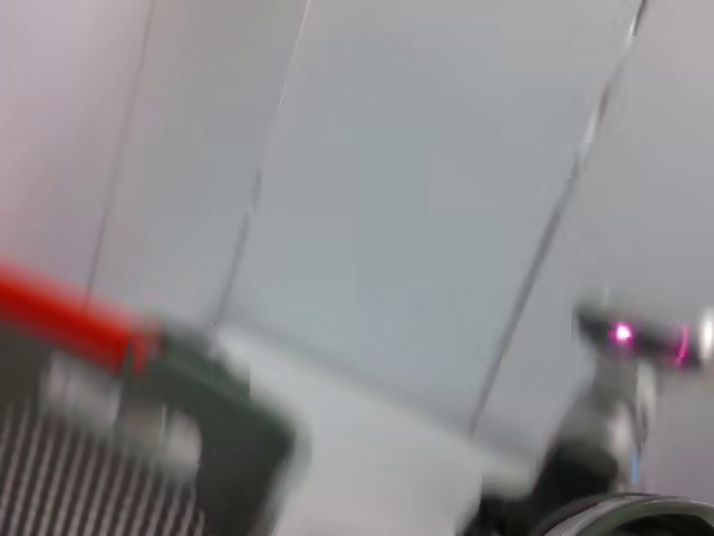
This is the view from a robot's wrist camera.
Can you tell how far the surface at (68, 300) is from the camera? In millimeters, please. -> 424 mm.
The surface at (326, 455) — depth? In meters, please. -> 0.728 m.
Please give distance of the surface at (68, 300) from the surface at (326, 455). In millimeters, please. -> 382 mm.
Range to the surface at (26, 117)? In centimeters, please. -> 46.2 cm.
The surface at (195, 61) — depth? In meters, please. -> 0.655 m.
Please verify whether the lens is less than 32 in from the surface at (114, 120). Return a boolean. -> True
